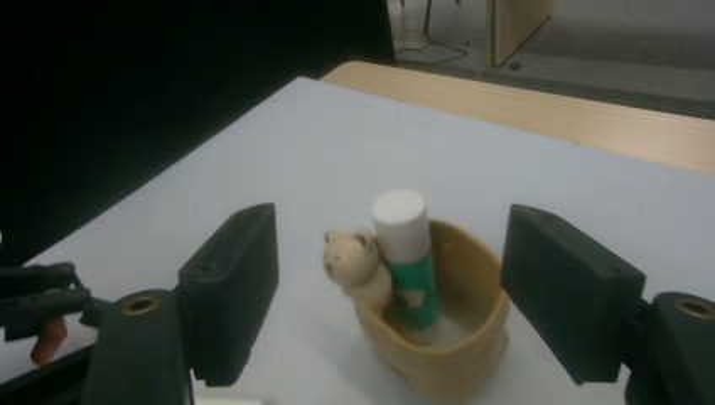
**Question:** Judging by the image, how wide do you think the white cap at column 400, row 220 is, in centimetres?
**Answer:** 2.4

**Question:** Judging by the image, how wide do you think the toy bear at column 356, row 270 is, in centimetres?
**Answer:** 3.0

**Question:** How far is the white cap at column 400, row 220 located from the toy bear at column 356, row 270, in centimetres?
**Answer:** 3.0

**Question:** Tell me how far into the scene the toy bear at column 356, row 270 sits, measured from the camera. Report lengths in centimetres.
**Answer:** 16.6

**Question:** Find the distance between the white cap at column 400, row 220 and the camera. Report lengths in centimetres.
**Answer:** 16.2

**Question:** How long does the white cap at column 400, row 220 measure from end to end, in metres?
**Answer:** 0.033

